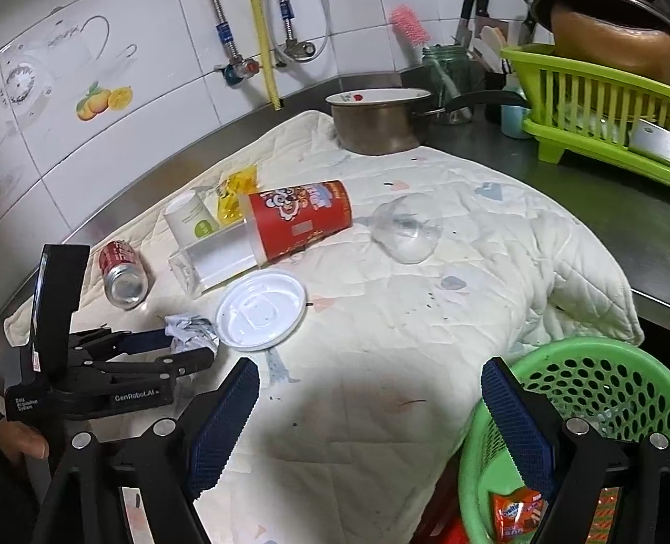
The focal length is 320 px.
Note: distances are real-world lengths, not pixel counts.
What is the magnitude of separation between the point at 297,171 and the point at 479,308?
40.7 cm

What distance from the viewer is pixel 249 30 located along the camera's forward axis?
1.551 feet

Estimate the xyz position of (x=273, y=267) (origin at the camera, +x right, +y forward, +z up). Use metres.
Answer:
(-0.070, 0.361, 0.005)

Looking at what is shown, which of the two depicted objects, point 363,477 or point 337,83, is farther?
point 337,83

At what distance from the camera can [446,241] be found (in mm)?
317

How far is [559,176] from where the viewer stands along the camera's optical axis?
1.229ft

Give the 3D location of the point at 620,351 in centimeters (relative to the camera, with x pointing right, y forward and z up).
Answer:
(29.7, 23.3, -8.5)

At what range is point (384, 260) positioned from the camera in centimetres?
32.0

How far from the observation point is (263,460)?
201 millimetres

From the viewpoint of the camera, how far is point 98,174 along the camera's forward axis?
0.40m

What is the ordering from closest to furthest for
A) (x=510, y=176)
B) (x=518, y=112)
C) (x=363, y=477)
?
(x=363, y=477) → (x=510, y=176) → (x=518, y=112)

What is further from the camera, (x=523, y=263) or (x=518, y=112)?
(x=518, y=112)

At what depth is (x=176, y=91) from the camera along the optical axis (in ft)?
1.46

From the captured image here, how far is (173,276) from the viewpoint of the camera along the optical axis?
40.7 centimetres

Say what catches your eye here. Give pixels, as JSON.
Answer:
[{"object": "tiled wall", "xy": [132, 23]}]

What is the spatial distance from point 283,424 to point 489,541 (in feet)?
0.63

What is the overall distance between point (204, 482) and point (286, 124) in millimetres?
638

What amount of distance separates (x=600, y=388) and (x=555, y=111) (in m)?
0.39
